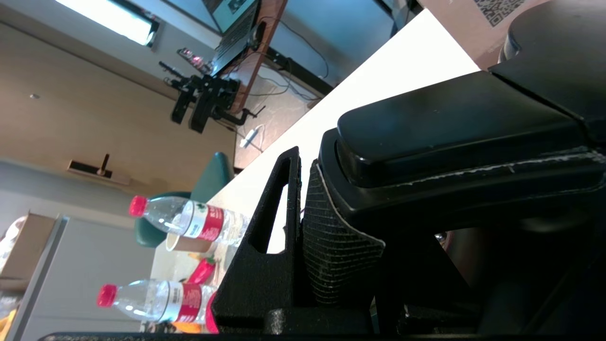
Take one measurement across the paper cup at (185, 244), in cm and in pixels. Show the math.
Real size ≈ 9.8 cm
Opposite edges: (165, 241), (210, 249)
Apparent size = √((210 − 165)² + (249 − 241)²) = 46 px
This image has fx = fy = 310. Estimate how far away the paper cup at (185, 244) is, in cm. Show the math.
Distance = focal length × real size ÷ apparent size = 310 × 9.8 ÷ 46 = 66.0 cm
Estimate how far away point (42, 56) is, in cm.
220.0
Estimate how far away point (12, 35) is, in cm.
213.1
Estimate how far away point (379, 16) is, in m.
1.57
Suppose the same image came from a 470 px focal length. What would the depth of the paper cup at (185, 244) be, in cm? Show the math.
Distance = focal length × real size ÷ apparent size = 470 × 9.8 ÷ 46 = 100.1 cm
